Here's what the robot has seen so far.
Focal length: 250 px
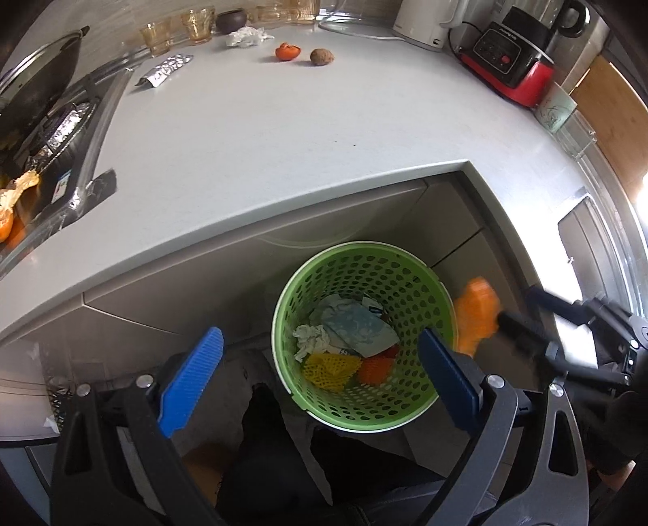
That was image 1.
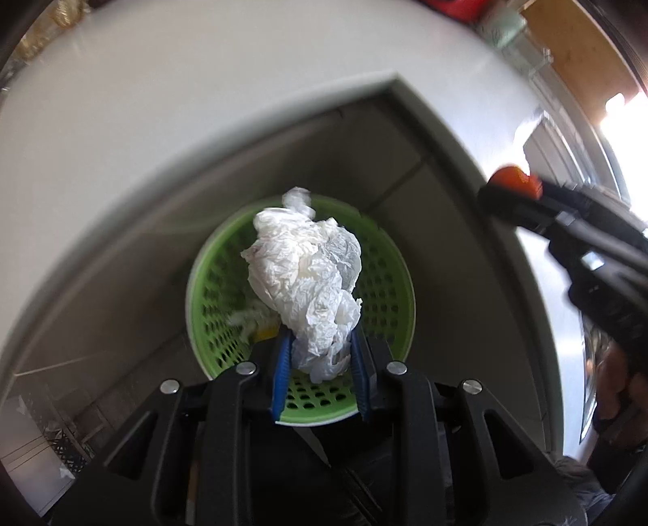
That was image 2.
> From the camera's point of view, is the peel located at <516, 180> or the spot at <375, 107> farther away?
The spot at <375, 107> is more distant.
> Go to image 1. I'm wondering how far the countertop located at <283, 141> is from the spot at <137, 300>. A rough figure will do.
25 cm or so.
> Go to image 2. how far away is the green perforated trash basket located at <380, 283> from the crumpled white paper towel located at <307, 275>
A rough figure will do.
Around 25 cm, point to point.
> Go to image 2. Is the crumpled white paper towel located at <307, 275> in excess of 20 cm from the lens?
no
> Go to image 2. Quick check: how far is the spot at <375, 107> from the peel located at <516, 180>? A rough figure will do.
Straight line: 15 cm.
